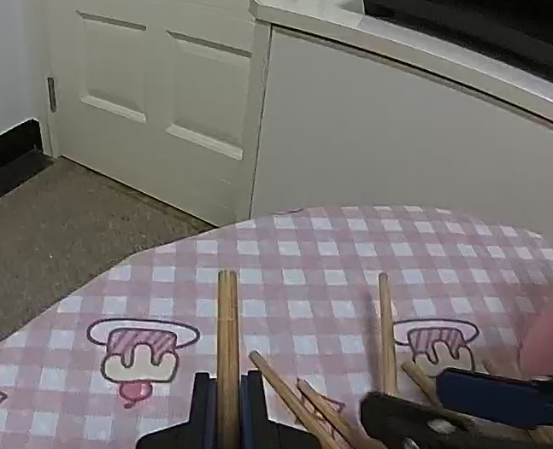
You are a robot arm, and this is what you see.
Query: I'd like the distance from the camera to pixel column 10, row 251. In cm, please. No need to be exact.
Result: 125 cm.
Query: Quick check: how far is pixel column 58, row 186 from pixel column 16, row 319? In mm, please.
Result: 541 mm.
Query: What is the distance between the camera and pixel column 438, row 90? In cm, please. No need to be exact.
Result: 46 cm.
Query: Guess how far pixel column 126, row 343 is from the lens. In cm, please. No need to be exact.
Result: 24 cm.
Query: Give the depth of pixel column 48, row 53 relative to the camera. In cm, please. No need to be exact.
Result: 140 cm.
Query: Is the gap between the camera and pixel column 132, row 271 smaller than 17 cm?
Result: No.
